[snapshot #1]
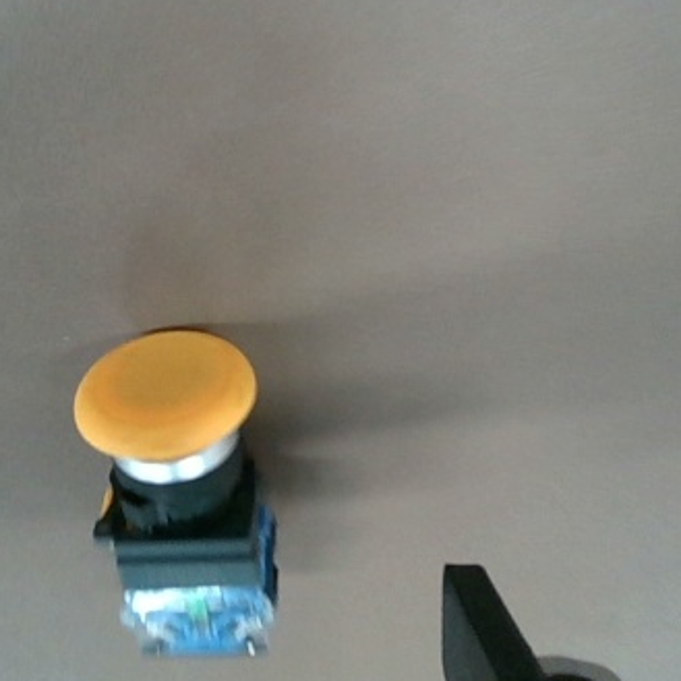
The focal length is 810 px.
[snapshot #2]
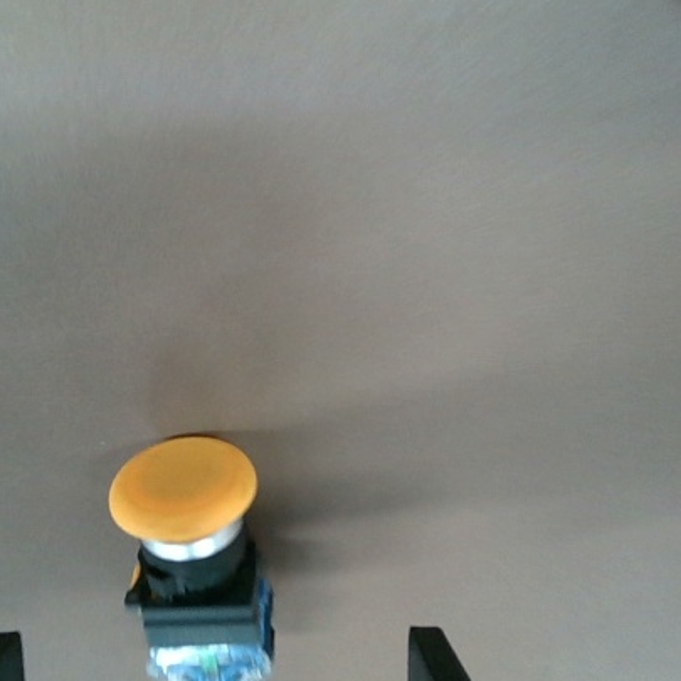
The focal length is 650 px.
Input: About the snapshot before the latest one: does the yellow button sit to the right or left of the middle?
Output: left
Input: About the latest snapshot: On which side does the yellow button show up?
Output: left
